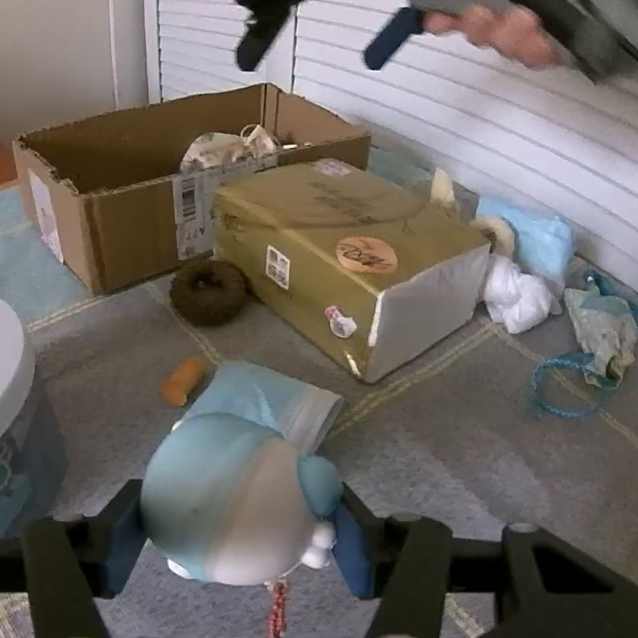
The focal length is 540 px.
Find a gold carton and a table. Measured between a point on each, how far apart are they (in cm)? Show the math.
Gold carton: at (346, 255), depth ≈ 24.6 cm
Table: at (462, 429), depth ≈ 24.6 cm
Gap across the image ≈ 10.1 cm
Depth gap = 24.6 − 24.6 = 0.0 cm
Distance = √(gap across the image² + depth gap²) = √(10.1² + 0.0²) = 10.1 cm
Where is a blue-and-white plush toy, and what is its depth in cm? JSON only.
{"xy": [236, 509], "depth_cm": 12.4}
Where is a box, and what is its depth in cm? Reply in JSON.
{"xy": [128, 226], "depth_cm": 29.7}
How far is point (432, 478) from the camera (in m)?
0.23
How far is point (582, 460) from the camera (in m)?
0.23
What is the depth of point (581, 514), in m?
0.21
